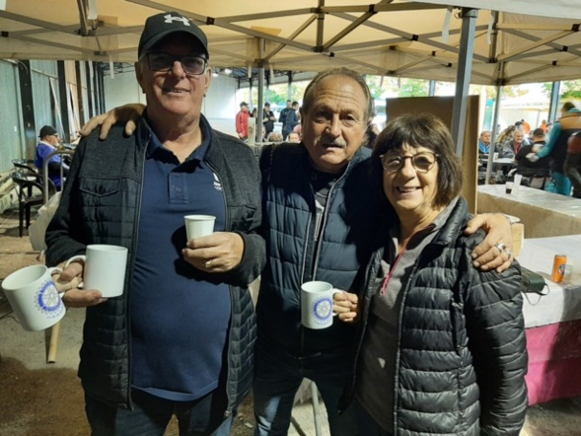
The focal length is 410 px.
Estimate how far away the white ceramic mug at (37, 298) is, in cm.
108.6
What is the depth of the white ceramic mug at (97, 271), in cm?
118.8
